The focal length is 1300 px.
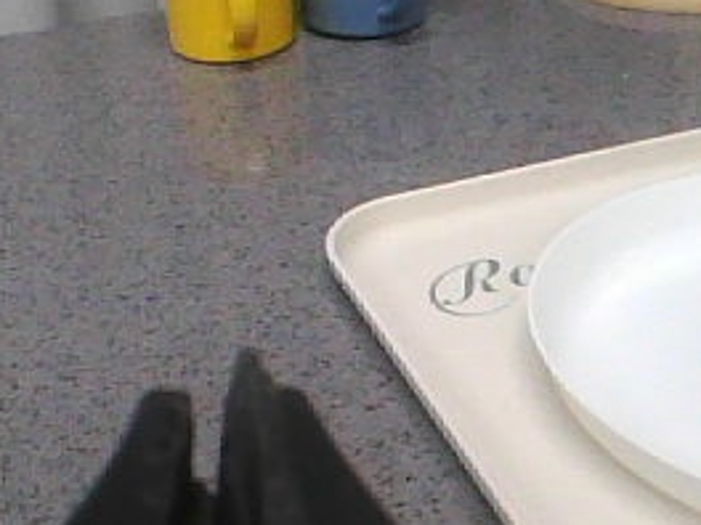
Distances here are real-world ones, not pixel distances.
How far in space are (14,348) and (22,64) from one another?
277 mm

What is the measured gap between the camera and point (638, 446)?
35.3 centimetres

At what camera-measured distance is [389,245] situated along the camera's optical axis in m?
0.48

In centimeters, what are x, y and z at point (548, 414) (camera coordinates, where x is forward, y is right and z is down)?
(39.3, 5.7, 4.4)

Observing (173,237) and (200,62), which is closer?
(173,237)

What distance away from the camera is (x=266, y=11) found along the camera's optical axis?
2.112 ft

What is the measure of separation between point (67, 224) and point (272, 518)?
0.43 metres

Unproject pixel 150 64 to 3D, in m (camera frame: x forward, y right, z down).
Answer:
(0.661, -0.103, -0.102)

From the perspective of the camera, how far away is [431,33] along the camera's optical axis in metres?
0.68

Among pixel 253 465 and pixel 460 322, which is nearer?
pixel 253 465

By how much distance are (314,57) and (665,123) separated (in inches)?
7.17

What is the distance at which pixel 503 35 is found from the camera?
66.7cm

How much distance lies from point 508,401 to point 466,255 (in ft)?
0.28

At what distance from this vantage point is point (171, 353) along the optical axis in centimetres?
43.1

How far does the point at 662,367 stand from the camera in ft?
1.34

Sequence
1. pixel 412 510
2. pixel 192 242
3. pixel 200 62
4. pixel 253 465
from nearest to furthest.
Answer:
1. pixel 253 465
2. pixel 412 510
3. pixel 192 242
4. pixel 200 62

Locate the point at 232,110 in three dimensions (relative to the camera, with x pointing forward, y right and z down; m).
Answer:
(0.604, -0.055, -0.071)

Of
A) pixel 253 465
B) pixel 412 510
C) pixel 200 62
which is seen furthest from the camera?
pixel 200 62

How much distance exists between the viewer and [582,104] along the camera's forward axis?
0.59 meters

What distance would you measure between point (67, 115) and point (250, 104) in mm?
89

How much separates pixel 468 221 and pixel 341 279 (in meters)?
0.07

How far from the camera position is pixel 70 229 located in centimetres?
51.1
